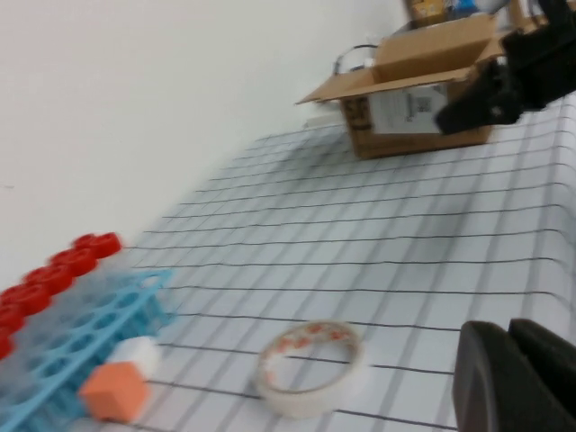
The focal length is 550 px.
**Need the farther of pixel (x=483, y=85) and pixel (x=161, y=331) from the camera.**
pixel (x=161, y=331)

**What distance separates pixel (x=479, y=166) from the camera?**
70.4 centimeters

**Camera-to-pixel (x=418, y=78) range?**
75.3 centimeters

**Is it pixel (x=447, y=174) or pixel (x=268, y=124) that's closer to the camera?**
pixel (x=447, y=174)

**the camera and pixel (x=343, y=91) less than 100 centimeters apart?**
yep

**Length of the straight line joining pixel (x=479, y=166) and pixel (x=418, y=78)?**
14.9 centimeters

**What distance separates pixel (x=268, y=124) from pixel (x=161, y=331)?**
77.4 centimeters

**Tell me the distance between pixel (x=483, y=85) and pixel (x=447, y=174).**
22.7 centimeters

